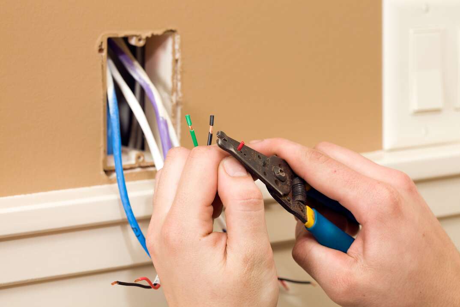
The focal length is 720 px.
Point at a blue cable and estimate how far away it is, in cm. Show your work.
Position in the image: (119, 168)
Opposite edges: (110, 75), (148, 256)
Size in the image = sqrt((148 - 110)^2 + (256 - 75)^2) = 185 px
Real size ≈ 12.3 cm
Depth = focal length * real size / size in the image = 720 * 12.3 / 185 = 47.9 cm
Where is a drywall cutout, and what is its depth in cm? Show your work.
Position in the image: (165, 85)
Opposite edges: (126, 169), (159, 33)
Size in the image = sqrt((159 - 126)^2 + (169 - 33)^2) = 140 px
Real size ≈ 10.2 cm
Depth = focal length * real size / size in the image = 720 * 10.2 / 140 = 52.5 cm
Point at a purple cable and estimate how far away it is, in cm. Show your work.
Position in the image: (149, 94)
Opposite edges: (110, 39), (171, 146)
Size in the image = sqrt((171 - 110)^2 + (146 - 39)^2) = 123 px
Real size ≈ 8.6 cm
Depth = focal length * real size / size in the image = 720 * 8.6 / 123 = 50.3 cm
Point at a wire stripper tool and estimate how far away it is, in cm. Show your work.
Position in the image: (291, 192)
Opposite edges: (217, 131), (351, 243)
Size in the image = sqrt((351 - 217)^2 + (243 - 131)^2) = 175 px
Real size ≈ 11.0 cm
Depth = focal length * real size / size in the image = 720 * 11.0 / 175 = 45.3 cm
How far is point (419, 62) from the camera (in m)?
0.570
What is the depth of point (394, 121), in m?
0.575
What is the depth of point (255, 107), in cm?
53.7
